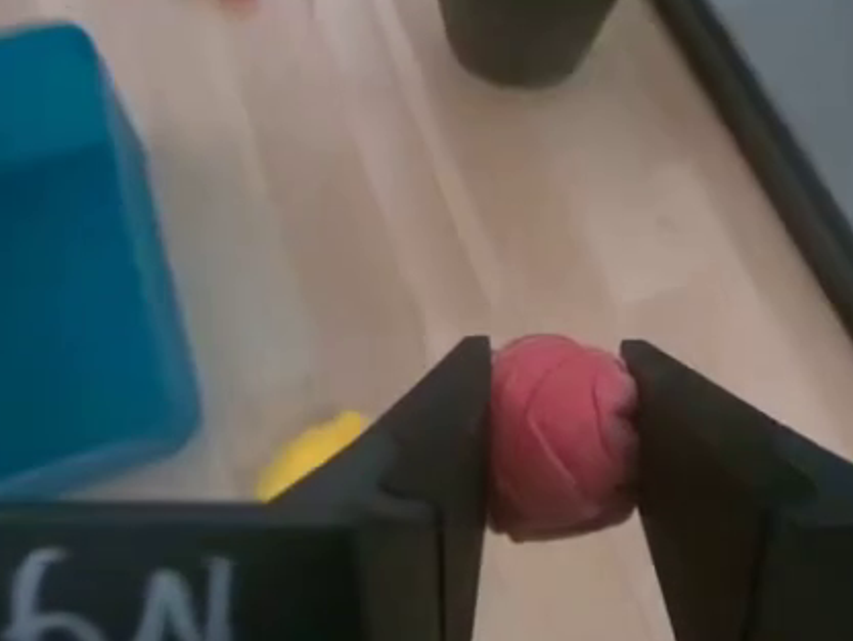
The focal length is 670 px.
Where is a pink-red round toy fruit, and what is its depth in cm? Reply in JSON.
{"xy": [557, 431], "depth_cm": 8.8}
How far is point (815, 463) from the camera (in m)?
0.067
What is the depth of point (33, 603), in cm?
3.7
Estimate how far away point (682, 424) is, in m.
0.079
